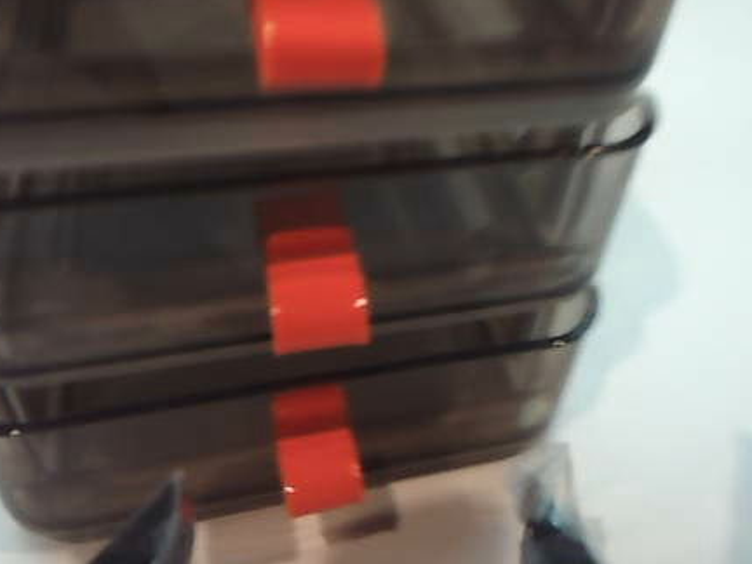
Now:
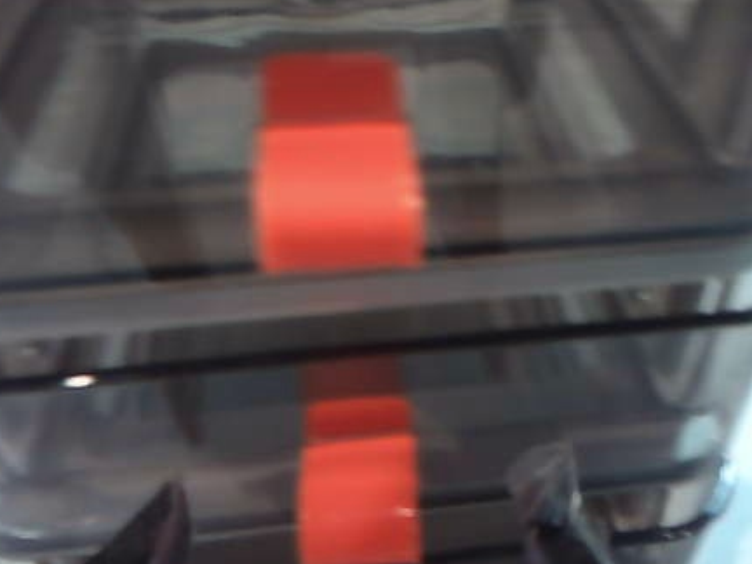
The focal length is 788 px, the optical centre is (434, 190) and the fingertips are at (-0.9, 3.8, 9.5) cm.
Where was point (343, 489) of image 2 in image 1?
[305, 289]
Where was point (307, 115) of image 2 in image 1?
out of view
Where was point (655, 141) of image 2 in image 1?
[541, 25]
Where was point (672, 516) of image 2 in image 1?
[558, 327]
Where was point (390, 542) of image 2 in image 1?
[348, 328]
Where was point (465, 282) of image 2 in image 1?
[405, 121]
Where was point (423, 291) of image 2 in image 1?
[373, 126]
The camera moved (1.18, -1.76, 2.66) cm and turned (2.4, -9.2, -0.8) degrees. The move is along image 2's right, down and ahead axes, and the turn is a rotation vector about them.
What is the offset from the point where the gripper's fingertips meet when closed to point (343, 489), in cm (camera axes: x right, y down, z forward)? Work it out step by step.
In image 1: (305, 289)
Lens distortion: small
Corrected for the turn = (305, 289) rotated by (-2.4, 9.2, 0.8) degrees = (431, 320)
Parallax in y = 320 - 489 = -169 px
Pixels from centre = 320 - 190 = 130 px
Depth = (focal length * move down - pixels from centre * move ahead) / parallax = (788 * (-1.76) - 130 * 2.66) / (-169) = (-1386.88 - 345.8) / (-169) = -1732.68 / (-169) = 10.3 cm
Right of the camera = (x - centre x) * depth / focal length = (343 - 434) * 10.3 / 788 = -1.2 cm
Down from the camera = (y - centre y) * depth / focal length = (489 - 190) * 10.3 / 788 = 3.9 cm
From the fingertips = (right, down, depth) - fingertips = (-1.2, 3.9, 10.3) - (-0.9, 3.8, 9.5) = (-0.3, 0.1, 0.8) cm
Between the fingers? maybe
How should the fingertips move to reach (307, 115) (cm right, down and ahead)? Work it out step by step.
In image 1: out of view, so can't triangulate
Depth by eye ~ 8.3 cm
Right of the camera = (x - centre x) * depth / focal length = (307 - 434) * 8.3 / 788 = -1.3 cm
Down from the camera = (y - centre y) * depth / focal length = (115 - 190) * 8.3 / 788 = -0.8 cm
From the fingertips = (right, down, depth) - fingertips = (-1.3, -0.8, 8.3) - (-0.9, 3.8, 9.5) = (-0.4, -4.6, -1.2) cm
Between the fingers? no
